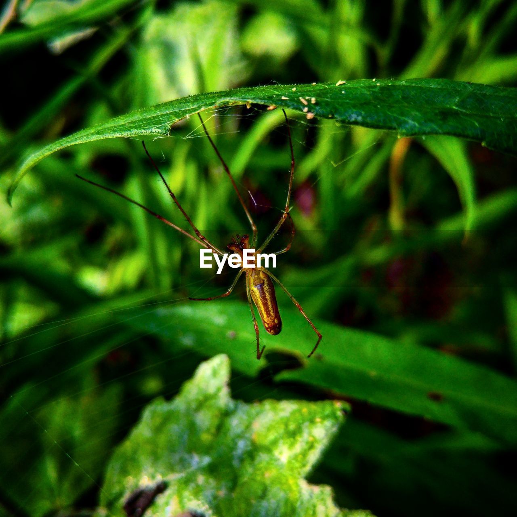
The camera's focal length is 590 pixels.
The camera is separated from the spider at (239, 244) by 6.0cm.
The range from the camera to the surface at (417, 352) is 6.2cm.
distance from the surface at (202, 316) to the spider at (239, 244) is roughly 1.2cm
The camera depth at the surface at (202, 316) is 6.7cm.
The straight-line distance between the surface at (36, 395) and the surface at (47, 355) is 0.5cm.
The distance from the camera to the surface at (47, 355) is 7.0cm.
From the viewpoint of this photo, the surface at (36, 395) is 7.0cm away.
